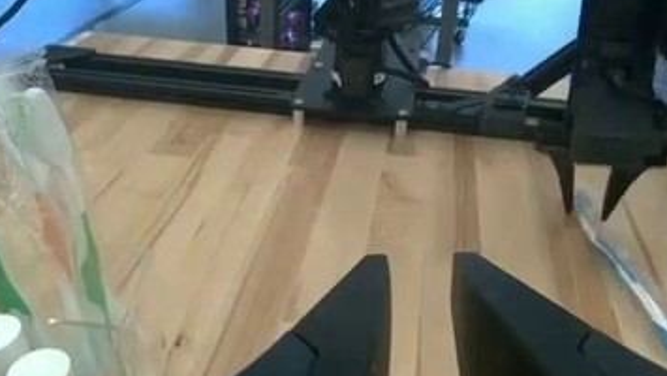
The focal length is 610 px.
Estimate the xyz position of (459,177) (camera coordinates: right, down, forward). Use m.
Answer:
(0.116, -0.010, 0.554)

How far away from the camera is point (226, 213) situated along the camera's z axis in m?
0.499

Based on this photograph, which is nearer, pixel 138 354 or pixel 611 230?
pixel 138 354

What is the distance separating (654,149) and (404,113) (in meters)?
0.269

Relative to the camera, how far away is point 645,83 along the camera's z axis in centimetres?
40.5

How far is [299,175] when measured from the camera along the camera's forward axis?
0.550 meters

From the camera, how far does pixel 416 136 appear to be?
0.620 metres

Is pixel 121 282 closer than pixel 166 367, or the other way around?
pixel 166 367

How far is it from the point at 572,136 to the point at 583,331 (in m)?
0.366

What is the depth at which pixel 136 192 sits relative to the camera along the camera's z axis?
51.9cm

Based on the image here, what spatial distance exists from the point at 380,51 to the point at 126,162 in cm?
26.5

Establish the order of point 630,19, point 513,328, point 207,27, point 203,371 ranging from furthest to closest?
point 207,27 > point 630,19 > point 203,371 > point 513,328

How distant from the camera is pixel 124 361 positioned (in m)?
0.317

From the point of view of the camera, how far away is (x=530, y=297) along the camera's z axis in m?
0.084

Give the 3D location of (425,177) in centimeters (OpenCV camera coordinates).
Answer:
(8.5, -1.0, 55.2)

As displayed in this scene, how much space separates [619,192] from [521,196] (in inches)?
3.42

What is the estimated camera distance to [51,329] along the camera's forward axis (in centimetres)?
28.2

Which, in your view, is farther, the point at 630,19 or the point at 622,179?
the point at 622,179

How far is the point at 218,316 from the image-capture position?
402 mm

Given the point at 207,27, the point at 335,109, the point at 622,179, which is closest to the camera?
the point at 622,179

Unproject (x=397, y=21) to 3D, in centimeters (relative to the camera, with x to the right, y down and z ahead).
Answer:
(6.2, -16.0, 57.8)

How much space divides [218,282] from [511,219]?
0.792ft

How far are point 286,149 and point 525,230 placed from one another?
236mm
